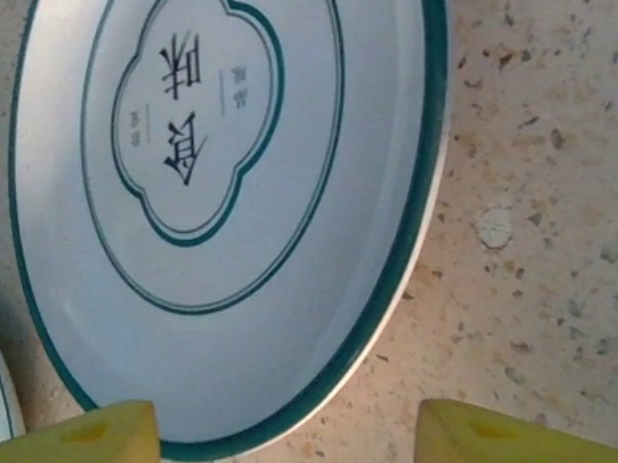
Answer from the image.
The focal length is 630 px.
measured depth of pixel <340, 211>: 14 cm
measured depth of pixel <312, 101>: 15 cm
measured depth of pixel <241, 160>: 16 cm
